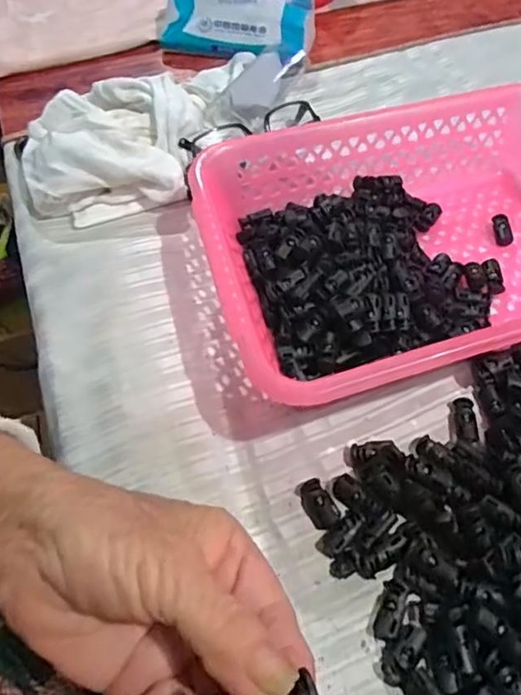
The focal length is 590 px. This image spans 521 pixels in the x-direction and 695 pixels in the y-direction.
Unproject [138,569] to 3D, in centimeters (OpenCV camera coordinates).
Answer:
(-4.1, 7.4, 22.0)

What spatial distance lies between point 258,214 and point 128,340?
13.6 centimetres

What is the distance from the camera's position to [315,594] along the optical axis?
1.088ft

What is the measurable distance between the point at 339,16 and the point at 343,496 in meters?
0.58

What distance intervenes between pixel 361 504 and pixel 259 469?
2.48 inches

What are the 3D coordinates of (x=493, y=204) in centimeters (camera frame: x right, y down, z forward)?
(19.5, -11.9, 46.8)

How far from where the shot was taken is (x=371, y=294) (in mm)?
377

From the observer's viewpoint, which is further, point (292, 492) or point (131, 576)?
point (292, 492)

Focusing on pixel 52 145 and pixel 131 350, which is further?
pixel 52 145

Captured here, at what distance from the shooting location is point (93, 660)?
9.45 inches

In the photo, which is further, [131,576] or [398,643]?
[398,643]

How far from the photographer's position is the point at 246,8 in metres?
0.57

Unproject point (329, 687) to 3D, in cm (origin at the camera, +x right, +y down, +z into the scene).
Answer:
(3.5, 16.1, 31.2)

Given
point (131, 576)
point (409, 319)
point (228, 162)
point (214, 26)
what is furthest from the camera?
point (214, 26)

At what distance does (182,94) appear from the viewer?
48.9 cm

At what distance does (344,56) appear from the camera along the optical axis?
0.61 m

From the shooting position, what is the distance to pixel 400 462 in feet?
1.15

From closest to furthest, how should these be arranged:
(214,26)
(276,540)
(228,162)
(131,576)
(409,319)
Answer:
(131,576)
(276,540)
(409,319)
(228,162)
(214,26)

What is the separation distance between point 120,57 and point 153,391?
0.42 m

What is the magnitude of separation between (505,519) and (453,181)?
0.909 ft

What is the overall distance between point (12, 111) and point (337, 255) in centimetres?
38.5

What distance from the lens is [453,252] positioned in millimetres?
442

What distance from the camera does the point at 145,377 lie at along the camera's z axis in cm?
39.5
